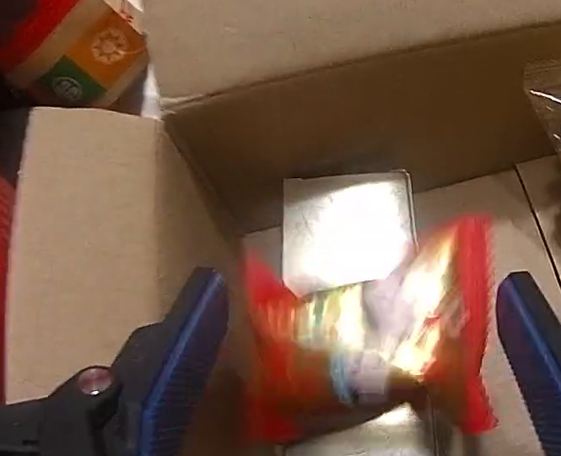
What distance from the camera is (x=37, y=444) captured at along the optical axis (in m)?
0.068

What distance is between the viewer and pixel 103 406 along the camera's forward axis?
0.074 metres

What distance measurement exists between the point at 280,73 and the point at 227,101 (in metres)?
0.017

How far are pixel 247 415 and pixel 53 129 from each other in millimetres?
100

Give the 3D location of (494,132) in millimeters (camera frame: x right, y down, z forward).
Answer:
(77, -33, 173)

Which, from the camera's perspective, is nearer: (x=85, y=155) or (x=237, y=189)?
(x=85, y=155)

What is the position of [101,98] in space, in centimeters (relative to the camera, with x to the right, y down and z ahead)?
(-6.3, -4.2, 16.8)

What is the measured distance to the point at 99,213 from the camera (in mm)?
116

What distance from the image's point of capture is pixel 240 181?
177 mm

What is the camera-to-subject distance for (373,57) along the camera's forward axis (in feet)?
0.445

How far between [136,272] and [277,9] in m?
0.079

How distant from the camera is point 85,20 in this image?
0.147 meters

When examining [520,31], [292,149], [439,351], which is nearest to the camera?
[439,351]

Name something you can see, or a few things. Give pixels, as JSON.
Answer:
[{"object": "blurred red snack packet", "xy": [367, 347]}]

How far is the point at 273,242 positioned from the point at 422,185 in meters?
0.063

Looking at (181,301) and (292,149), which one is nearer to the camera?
(181,301)

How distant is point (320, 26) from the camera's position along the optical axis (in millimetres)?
134

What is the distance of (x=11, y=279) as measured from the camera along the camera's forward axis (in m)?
0.093
